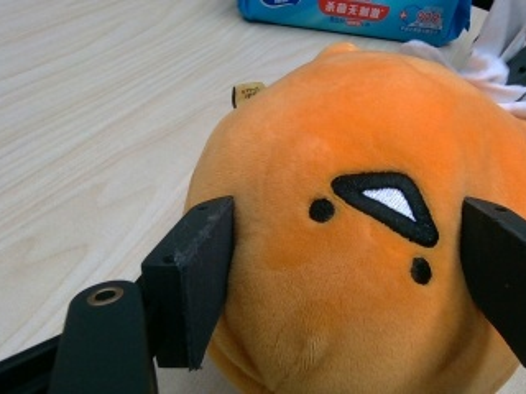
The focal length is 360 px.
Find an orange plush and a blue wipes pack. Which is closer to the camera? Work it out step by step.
Orange plush: at (349, 158), depth ≈ 8.6 cm
Blue wipes pack: at (431, 20), depth ≈ 30.9 cm
Comparison: 8.6 < 30.9
Closer to the camera: orange plush
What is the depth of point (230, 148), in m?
0.092
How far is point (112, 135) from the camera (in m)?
0.203
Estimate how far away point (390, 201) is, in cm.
8.5
